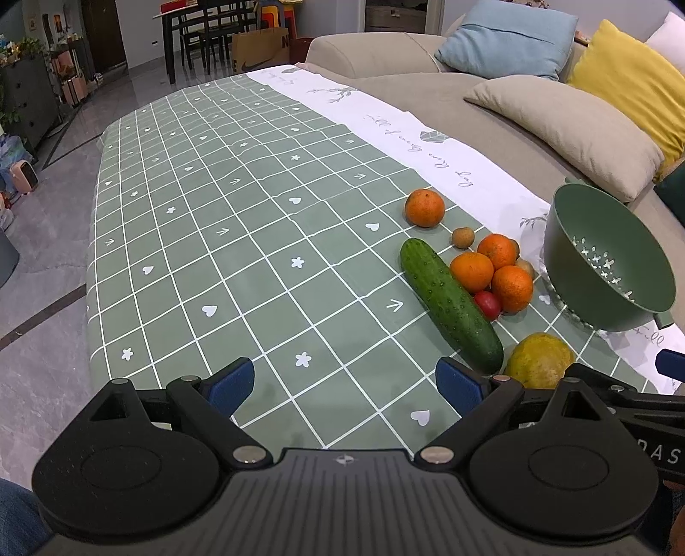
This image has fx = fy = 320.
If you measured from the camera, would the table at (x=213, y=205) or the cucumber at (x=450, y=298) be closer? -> cucumber
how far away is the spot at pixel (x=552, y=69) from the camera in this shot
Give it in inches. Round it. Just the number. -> 26
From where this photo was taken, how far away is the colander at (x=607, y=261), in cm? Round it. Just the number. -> 34
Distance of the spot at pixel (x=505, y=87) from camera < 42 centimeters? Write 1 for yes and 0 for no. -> 0
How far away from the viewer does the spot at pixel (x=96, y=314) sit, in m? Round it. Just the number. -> 0.28
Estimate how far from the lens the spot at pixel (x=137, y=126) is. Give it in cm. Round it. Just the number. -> 59
